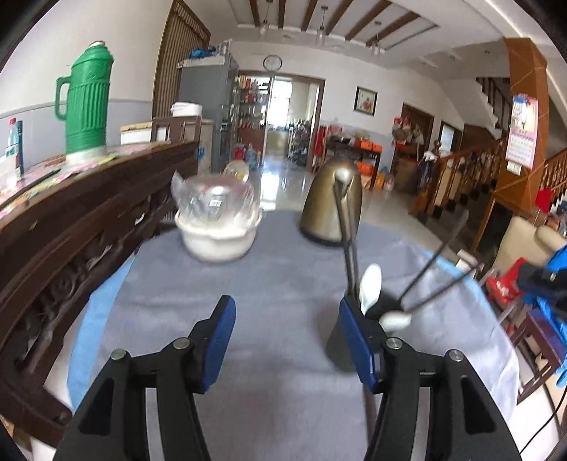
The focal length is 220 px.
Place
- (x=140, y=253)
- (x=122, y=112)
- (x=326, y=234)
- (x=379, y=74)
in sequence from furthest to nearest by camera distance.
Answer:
(x=379, y=74)
(x=122, y=112)
(x=326, y=234)
(x=140, y=253)

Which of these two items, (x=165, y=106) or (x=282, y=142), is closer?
(x=165, y=106)

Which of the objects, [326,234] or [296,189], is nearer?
[326,234]

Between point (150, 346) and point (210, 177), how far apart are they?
0.331 meters

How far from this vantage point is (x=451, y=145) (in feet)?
14.114

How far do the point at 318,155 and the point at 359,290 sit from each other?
4453mm

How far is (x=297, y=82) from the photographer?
3931 mm

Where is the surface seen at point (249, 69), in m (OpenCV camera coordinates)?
(-0.695, -3.277, 3.617)

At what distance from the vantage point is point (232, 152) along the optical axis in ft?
11.681

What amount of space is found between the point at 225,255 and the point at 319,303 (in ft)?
0.670

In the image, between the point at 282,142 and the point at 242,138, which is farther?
the point at 282,142

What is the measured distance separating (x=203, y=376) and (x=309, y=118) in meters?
5.033

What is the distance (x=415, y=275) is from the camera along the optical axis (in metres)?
0.483

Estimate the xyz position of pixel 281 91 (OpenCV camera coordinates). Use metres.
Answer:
(-0.056, -2.969, 4.092)

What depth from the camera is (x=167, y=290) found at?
0.344 m

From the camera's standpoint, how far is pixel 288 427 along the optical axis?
17.6 cm

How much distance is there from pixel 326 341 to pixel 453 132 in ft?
20.984

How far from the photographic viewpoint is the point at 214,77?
2.206 m

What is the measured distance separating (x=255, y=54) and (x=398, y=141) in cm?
359.4

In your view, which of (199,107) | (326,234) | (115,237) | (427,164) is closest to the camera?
(115,237)

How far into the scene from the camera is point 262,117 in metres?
4.158

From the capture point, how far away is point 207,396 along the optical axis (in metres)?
0.197

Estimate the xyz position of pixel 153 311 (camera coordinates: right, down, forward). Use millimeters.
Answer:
(-209, 126, 296)
